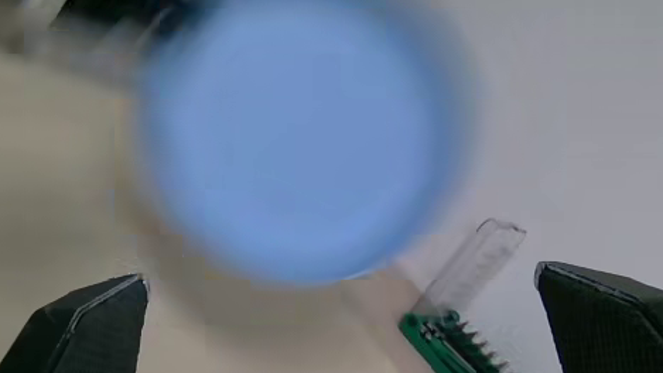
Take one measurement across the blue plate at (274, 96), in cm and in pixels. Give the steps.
Physical span ≈ 18.4 cm
Endpoints: (185, 24), (430, 222)
Span in the image = √((430 - 185)² + (222 - 24)²) = 315 px
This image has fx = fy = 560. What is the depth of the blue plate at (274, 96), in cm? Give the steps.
Depth = focal length · physical span / span in the image = 560 · 18.4 / 315 = 32.7 cm
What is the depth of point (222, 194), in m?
0.333
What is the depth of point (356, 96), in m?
0.332
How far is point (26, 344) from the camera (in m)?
0.069
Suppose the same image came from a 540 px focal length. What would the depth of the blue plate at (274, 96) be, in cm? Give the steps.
Depth = focal length · physical span / span in the image = 540 · 18.4 / 315 = 31.5 cm
